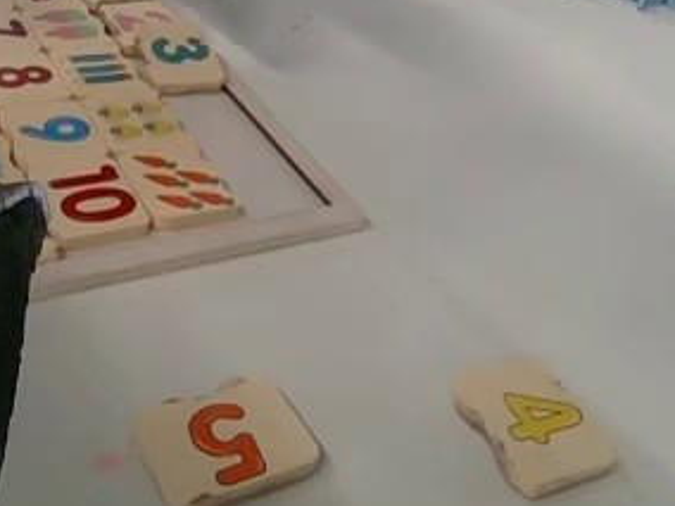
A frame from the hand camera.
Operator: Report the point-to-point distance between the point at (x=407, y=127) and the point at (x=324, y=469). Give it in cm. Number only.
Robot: 16.2
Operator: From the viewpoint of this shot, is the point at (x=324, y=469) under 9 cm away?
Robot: no
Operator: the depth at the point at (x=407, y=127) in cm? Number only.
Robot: 33.8
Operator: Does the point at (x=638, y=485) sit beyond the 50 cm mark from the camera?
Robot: no
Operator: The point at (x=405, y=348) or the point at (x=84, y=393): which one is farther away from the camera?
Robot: point at (x=405, y=348)
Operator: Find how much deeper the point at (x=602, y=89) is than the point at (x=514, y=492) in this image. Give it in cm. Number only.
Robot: 18.0
